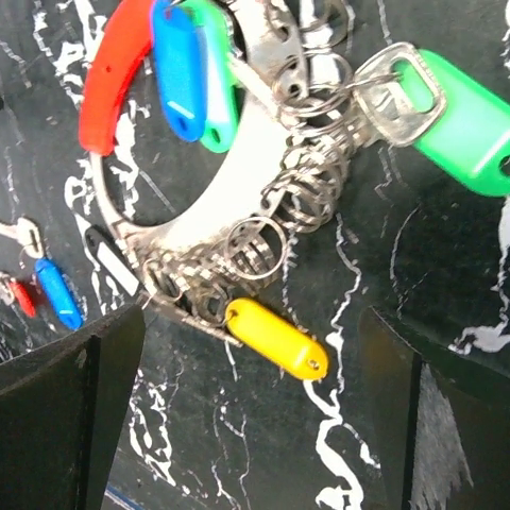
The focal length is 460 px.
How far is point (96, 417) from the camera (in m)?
0.105
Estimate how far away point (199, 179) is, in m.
0.181
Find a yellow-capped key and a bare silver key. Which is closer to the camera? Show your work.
Yellow-capped key: at (257, 326), depth: about 18.7 cm
Bare silver key: at (22, 231), depth: about 27.3 cm
Depths: 18.7 < 27.3
Answer: yellow-capped key
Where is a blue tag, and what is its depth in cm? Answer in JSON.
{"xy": [176, 58], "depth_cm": 14.5}
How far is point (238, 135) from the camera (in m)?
0.157
